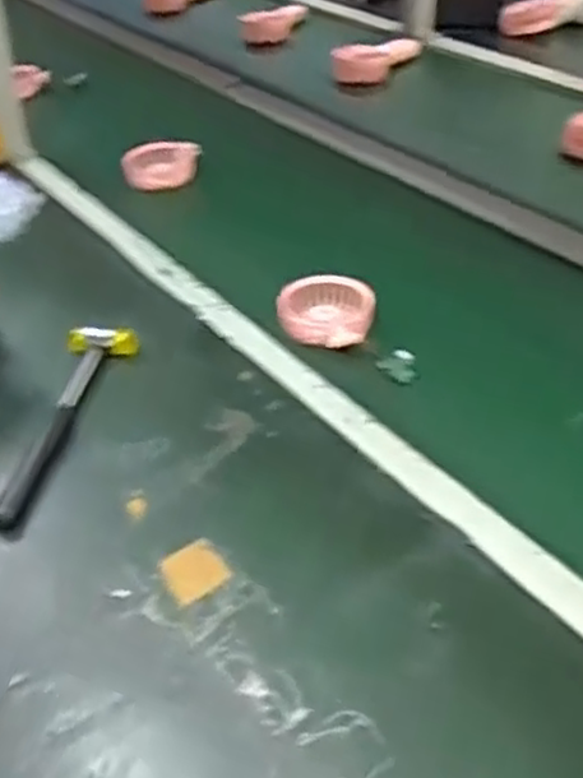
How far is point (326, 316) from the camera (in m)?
0.859
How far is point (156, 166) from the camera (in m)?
1.164
